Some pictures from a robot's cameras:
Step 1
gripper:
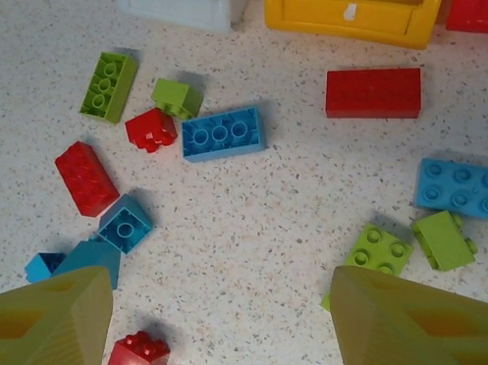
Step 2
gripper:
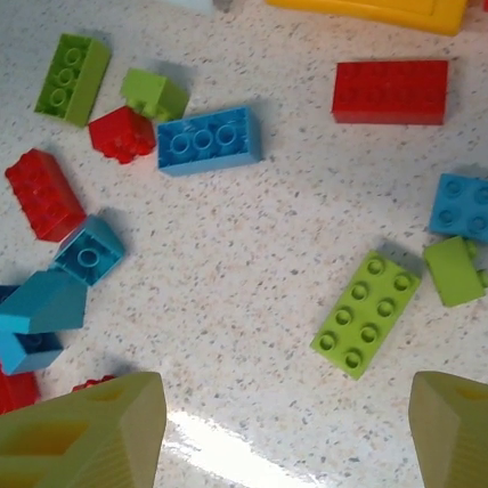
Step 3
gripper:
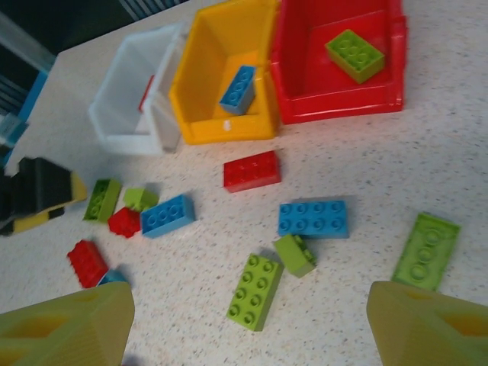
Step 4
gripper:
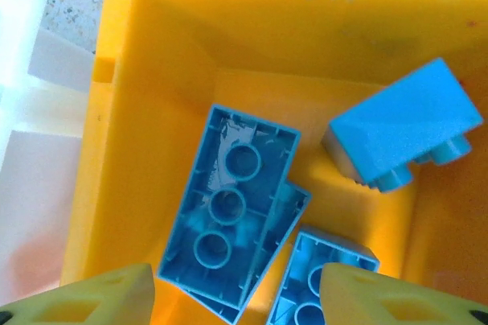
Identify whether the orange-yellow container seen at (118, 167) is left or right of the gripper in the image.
left
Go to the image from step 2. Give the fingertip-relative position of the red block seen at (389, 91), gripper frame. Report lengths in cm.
6.0 to the right / 3.0 up / 19.4 forward
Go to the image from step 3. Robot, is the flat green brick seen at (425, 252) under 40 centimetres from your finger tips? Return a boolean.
True
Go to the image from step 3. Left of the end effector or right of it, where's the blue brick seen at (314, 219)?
right
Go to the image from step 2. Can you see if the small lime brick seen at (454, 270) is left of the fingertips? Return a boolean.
False
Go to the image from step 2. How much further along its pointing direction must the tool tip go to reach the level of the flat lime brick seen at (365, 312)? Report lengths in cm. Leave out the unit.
12.7
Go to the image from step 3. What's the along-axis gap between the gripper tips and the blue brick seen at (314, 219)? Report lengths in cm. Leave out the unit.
16.7
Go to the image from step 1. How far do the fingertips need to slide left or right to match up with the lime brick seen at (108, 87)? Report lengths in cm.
10.3 to the left
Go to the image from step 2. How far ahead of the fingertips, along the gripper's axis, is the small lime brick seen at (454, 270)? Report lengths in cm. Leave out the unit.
11.9
